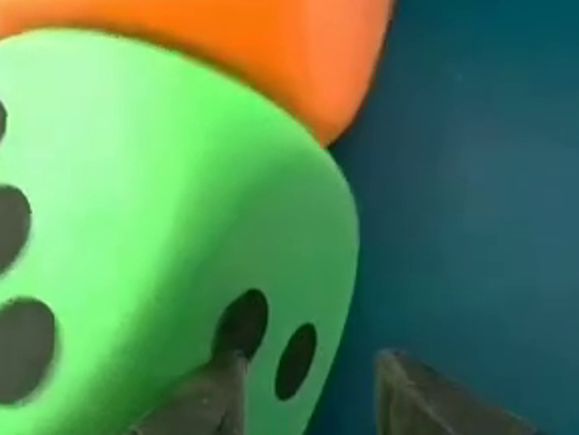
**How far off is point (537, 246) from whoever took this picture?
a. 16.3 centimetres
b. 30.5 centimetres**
a

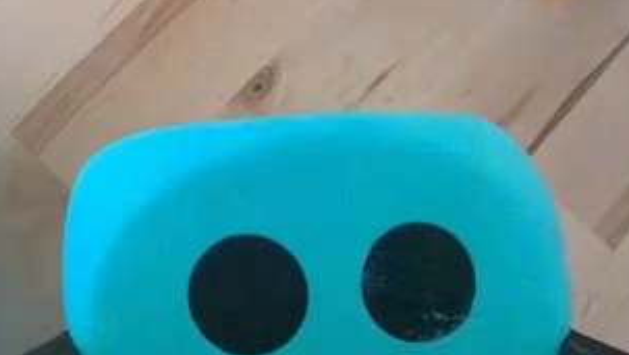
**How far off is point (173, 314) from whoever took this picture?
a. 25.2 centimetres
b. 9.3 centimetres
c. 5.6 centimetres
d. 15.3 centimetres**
b

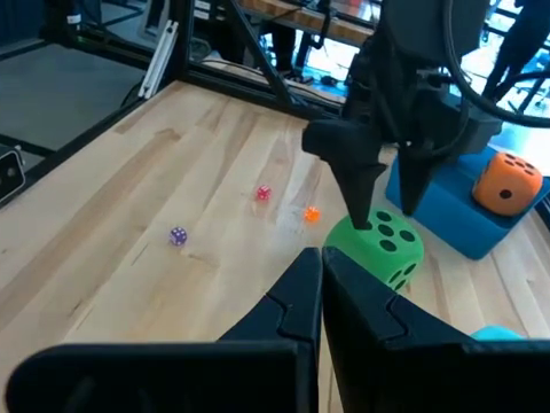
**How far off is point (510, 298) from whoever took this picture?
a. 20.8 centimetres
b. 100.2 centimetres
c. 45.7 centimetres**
c

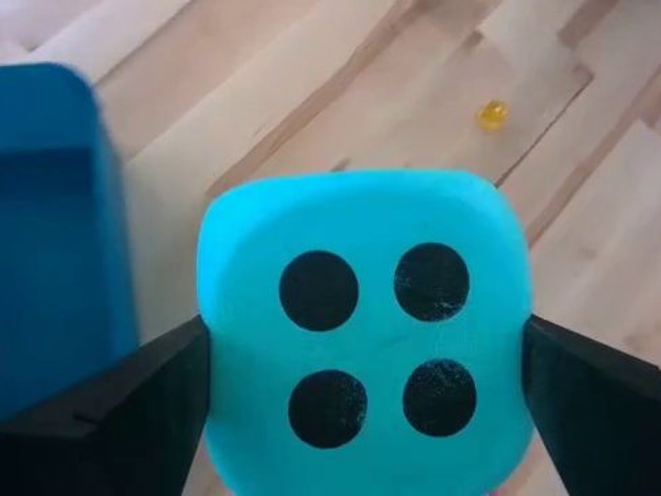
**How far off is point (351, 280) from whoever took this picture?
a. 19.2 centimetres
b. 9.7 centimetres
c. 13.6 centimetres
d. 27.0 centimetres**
b

